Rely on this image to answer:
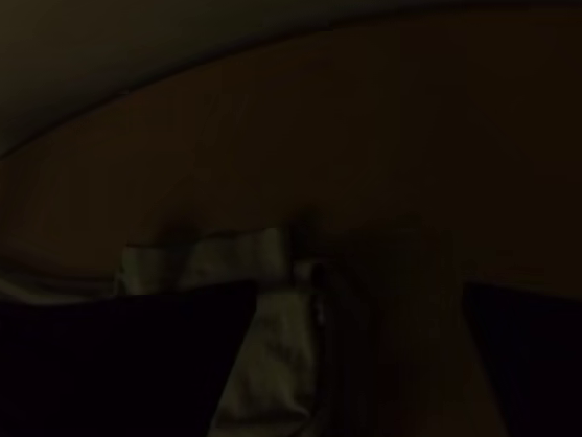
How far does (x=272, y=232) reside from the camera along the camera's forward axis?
27.8cm

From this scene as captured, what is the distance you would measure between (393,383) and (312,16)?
336 mm

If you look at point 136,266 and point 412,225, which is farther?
point 136,266

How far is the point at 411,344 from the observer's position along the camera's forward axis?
0.777 feet

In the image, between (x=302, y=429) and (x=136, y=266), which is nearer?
(x=302, y=429)

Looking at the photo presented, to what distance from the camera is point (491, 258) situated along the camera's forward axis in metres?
0.23

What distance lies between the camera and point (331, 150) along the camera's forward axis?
278 mm

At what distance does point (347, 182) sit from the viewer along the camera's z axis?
27.0 cm

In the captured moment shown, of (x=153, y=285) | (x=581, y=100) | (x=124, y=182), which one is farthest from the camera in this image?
(x=124, y=182)

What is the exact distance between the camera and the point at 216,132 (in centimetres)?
31.7

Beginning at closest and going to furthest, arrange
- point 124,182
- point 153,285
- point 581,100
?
point 581,100 → point 153,285 → point 124,182

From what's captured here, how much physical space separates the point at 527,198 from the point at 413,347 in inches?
5.49

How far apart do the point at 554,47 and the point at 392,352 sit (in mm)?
294

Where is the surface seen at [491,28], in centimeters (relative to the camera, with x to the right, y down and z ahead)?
(17.0, -16.9, 24.7)

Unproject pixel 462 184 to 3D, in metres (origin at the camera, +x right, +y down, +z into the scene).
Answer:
(0.124, -0.024, 0.240)

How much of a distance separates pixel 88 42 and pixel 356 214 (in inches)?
13.23

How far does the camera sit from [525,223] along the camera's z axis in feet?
0.72

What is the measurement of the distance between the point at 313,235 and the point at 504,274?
5.69 inches

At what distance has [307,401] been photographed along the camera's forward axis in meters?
0.22

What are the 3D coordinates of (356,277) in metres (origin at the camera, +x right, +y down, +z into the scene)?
(0.047, 0.043, 0.257)

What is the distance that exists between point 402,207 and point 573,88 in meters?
0.18

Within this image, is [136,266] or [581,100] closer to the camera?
[581,100]

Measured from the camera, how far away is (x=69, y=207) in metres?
0.38
